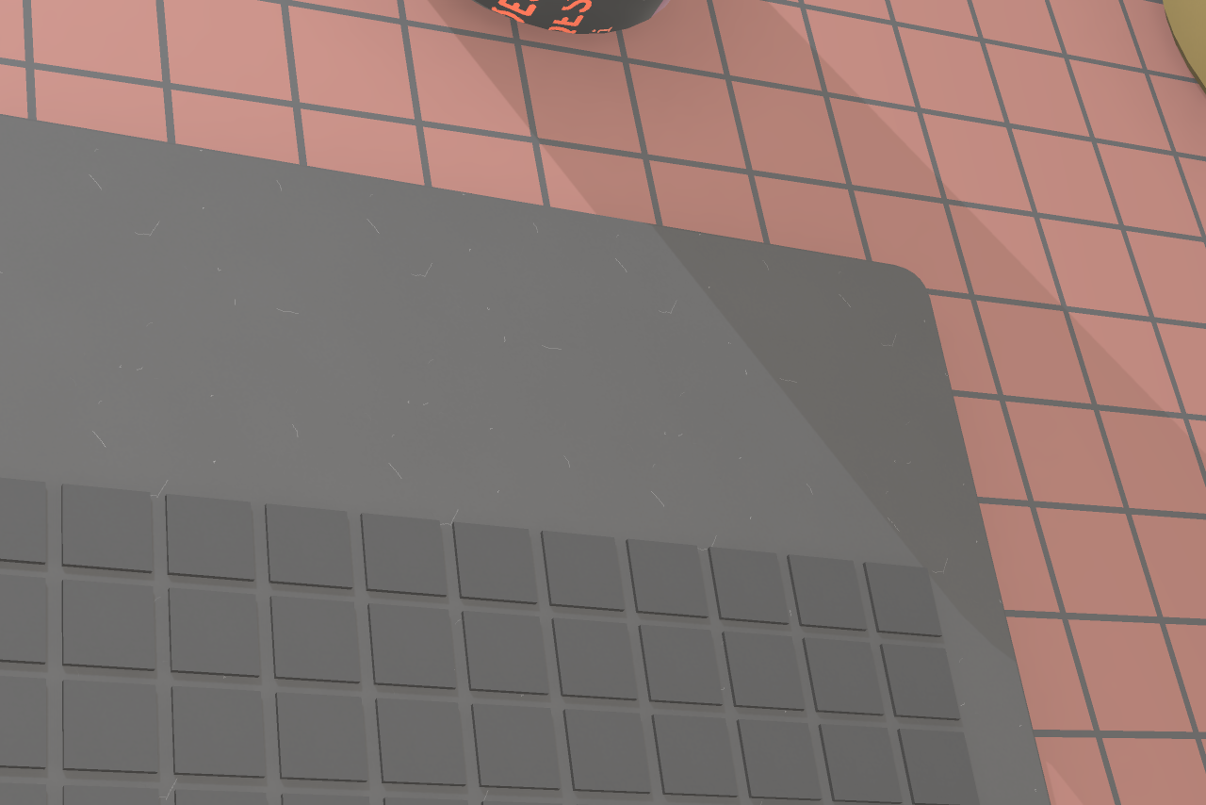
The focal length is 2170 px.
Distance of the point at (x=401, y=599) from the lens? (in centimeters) 40.9
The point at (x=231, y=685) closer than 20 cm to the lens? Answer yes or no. no
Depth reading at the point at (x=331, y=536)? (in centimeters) 40.8
